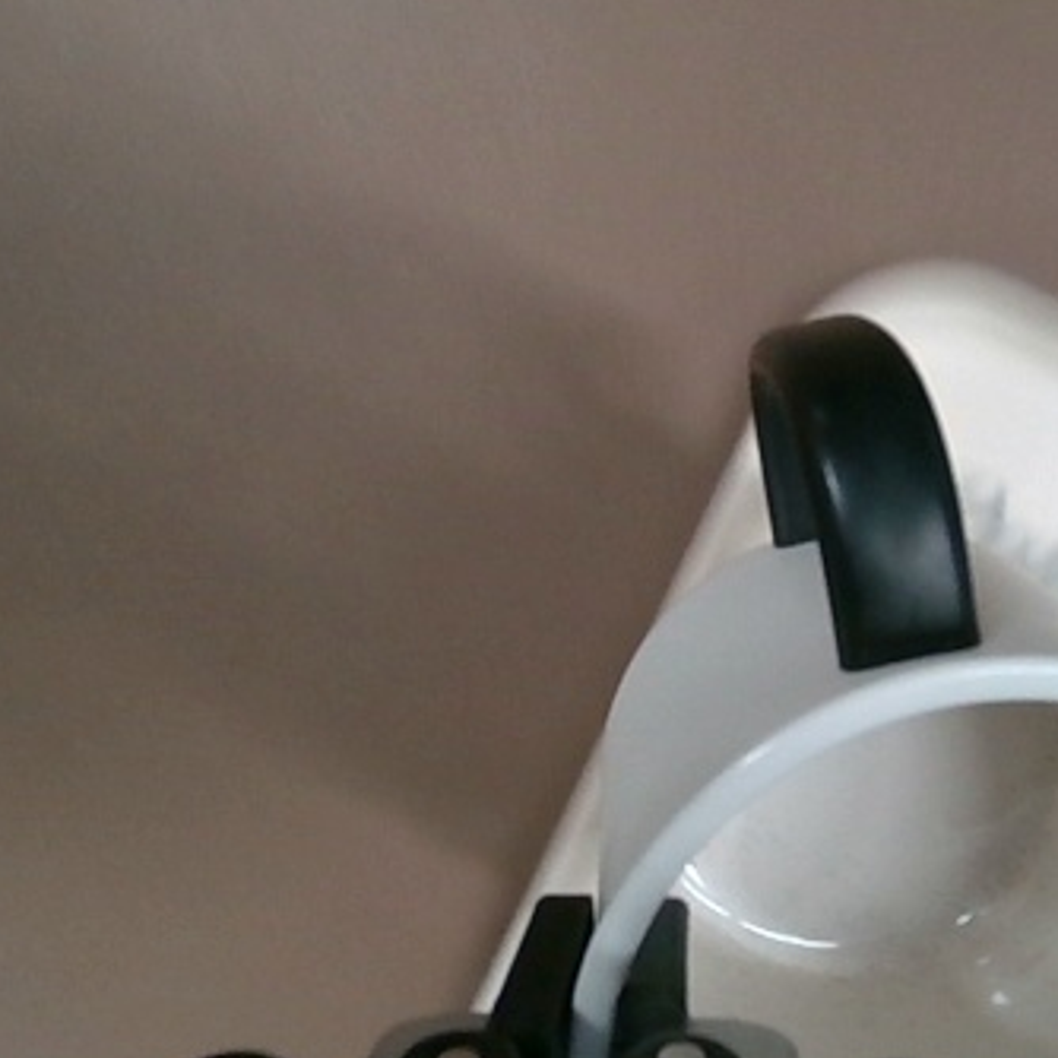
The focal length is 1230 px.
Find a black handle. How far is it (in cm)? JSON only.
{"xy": [856, 473], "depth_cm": 12.9}
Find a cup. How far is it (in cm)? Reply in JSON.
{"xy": [964, 844], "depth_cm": 20.3}
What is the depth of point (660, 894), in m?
0.129
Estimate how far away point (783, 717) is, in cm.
12.9
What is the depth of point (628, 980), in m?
0.136
